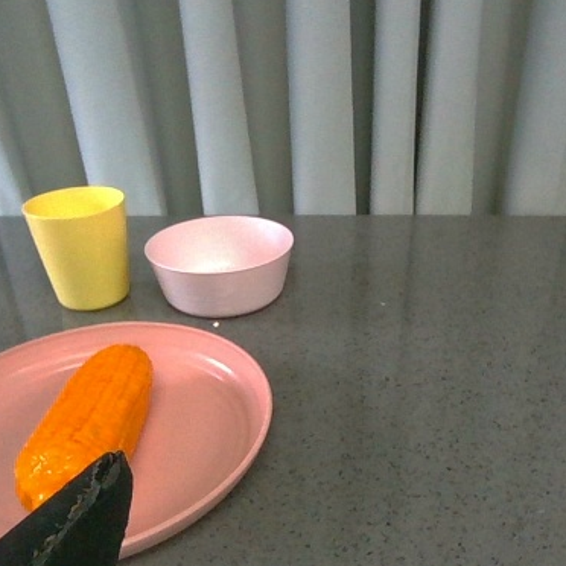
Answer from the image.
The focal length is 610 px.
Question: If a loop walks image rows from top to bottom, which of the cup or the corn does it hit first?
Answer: the cup

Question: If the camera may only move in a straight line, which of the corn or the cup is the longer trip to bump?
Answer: the cup

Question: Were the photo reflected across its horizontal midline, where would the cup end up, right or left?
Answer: left

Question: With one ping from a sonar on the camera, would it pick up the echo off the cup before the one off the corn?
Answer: no

